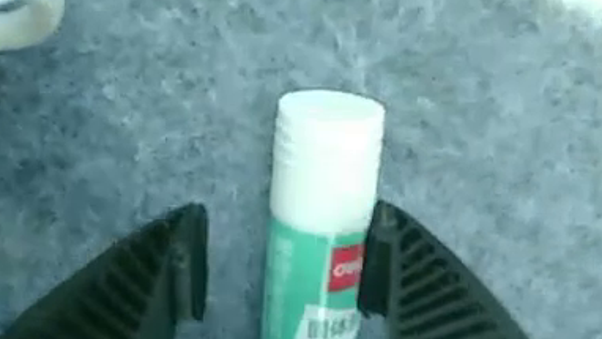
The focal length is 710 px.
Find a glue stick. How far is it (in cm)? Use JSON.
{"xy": [327, 149], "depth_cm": 12.6}
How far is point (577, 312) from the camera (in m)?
0.153
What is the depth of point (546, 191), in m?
0.145
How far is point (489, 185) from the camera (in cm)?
14.5
